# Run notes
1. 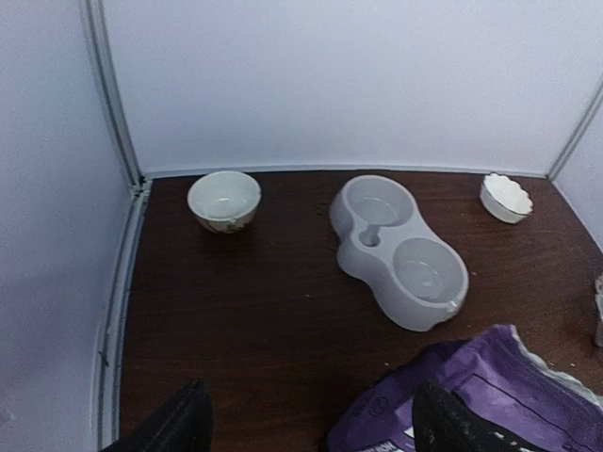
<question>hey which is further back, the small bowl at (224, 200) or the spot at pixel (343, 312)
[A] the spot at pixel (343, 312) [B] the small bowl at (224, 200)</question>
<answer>[B]</answer>
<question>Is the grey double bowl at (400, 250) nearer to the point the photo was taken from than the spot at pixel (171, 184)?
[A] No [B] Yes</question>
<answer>[B]</answer>
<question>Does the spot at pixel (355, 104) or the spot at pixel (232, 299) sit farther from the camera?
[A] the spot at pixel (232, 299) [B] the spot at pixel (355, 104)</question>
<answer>[B]</answer>
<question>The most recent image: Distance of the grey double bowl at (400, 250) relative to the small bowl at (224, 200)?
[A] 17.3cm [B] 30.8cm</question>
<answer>[B]</answer>
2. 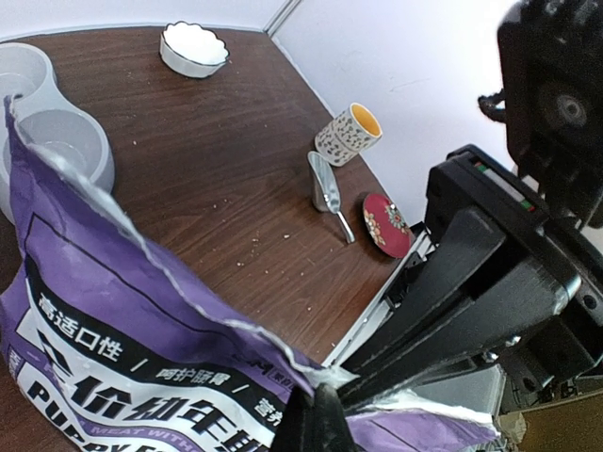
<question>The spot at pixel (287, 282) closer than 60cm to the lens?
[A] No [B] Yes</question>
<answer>[B]</answer>
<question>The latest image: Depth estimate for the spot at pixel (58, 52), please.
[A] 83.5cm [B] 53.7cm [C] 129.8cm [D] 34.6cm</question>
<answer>[D]</answer>
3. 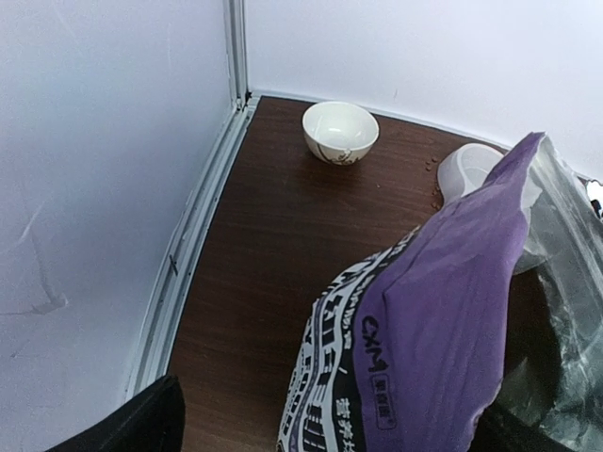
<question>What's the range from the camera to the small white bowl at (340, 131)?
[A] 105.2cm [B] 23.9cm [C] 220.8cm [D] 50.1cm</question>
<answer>[D]</answer>
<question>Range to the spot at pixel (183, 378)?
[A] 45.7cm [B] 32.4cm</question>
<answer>[B]</answer>
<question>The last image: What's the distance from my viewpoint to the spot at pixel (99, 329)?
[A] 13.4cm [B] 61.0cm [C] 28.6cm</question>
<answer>[C]</answer>
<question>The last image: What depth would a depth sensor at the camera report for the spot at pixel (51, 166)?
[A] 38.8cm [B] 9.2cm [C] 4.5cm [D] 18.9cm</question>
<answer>[D]</answer>
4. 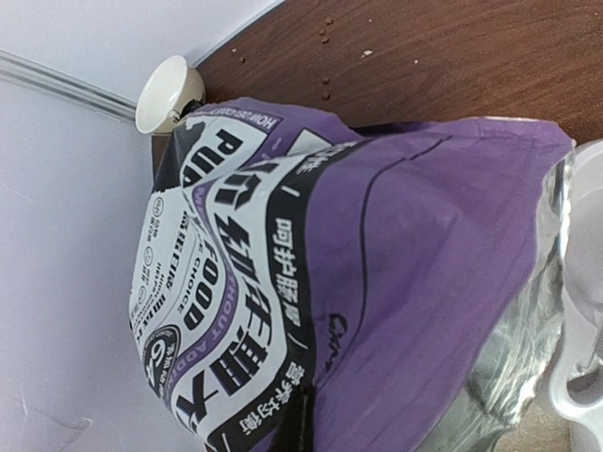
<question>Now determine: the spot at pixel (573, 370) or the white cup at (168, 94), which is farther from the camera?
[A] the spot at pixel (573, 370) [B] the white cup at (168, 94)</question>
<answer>[B]</answer>
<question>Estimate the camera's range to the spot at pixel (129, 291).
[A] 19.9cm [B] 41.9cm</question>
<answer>[B]</answer>
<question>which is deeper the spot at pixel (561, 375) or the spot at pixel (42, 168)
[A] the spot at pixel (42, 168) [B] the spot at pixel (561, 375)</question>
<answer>[A]</answer>
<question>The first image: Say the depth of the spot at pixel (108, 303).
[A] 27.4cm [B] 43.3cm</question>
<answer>[B]</answer>
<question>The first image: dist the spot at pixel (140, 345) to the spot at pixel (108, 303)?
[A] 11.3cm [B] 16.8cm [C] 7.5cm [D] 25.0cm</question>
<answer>[A]</answer>
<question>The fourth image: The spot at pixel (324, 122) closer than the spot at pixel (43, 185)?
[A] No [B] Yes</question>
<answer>[B]</answer>
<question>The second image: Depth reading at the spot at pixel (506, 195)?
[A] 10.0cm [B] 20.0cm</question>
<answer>[A]</answer>
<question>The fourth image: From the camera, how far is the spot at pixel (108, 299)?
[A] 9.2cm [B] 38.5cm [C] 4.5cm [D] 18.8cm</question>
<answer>[B]</answer>
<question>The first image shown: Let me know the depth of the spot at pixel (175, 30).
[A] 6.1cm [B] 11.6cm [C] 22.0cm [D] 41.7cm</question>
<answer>[D]</answer>
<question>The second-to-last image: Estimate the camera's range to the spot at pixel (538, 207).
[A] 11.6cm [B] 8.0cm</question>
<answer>[A]</answer>
